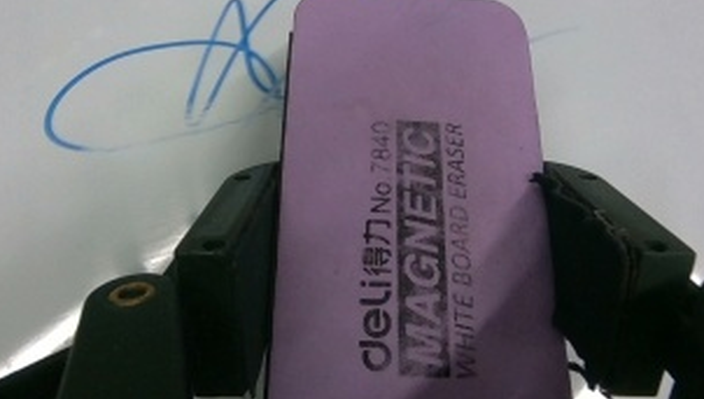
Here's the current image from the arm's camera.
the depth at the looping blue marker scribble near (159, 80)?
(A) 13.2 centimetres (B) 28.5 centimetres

(A) 13.2 centimetres

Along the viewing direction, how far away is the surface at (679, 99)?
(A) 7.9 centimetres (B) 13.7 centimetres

(B) 13.7 centimetres

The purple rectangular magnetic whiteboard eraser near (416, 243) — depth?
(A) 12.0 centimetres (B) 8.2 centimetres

(B) 8.2 centimetres

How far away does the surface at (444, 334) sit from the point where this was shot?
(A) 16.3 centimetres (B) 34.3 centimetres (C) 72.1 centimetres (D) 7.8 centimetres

(D) 7.8 centimetres

